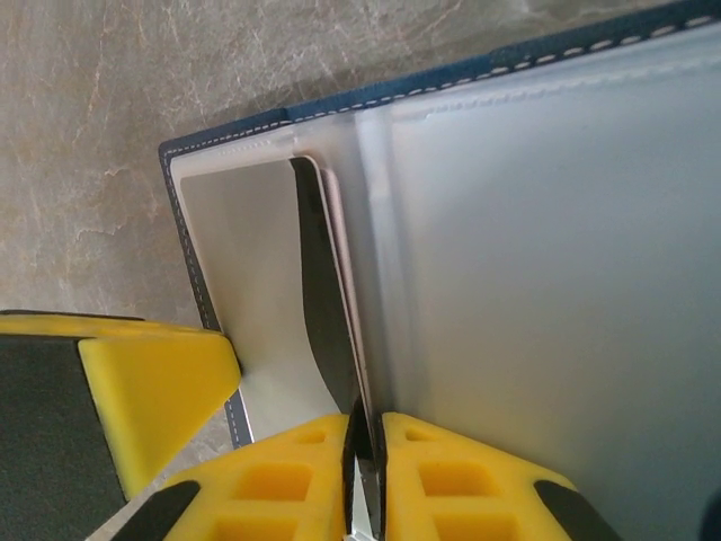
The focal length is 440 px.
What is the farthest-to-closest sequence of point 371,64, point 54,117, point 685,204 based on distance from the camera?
1. point 54,117
2. point 371,64
3. point 685,204

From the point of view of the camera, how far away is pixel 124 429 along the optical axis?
0.092 m

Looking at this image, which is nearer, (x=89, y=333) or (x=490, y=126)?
(x=490, y=126)

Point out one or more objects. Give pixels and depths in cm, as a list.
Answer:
- card holder (507, 282): 6.8 cm

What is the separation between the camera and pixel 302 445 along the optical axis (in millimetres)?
74

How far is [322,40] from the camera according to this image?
0.086 meters

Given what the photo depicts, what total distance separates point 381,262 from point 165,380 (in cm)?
6.0

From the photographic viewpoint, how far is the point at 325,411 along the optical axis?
0.103 metres

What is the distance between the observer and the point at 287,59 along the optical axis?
0.094m

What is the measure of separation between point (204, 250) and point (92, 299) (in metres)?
0.142

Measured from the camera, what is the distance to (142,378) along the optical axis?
3.81 inches

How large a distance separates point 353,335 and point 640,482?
5.2 centimetres

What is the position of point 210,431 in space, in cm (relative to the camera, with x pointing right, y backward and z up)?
(-6.0, -17.0, -6.4)

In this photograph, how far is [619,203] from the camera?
56mm

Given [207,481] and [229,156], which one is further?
[229,156]

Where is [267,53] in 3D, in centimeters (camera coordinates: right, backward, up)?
(-2.2, -9.7, 4.7)

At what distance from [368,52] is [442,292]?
4.5 centimetres

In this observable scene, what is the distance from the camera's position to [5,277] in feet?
1.230
